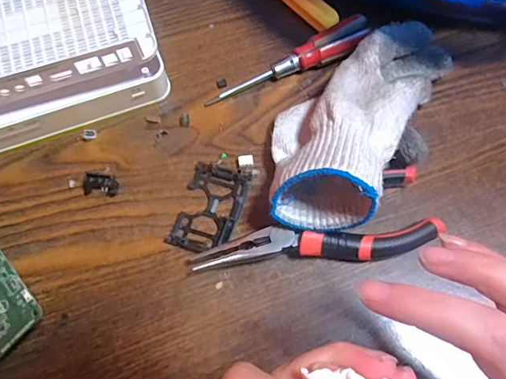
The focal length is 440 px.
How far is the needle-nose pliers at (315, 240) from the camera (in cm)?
28.5
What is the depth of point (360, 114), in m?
0.266
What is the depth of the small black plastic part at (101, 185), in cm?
30.4
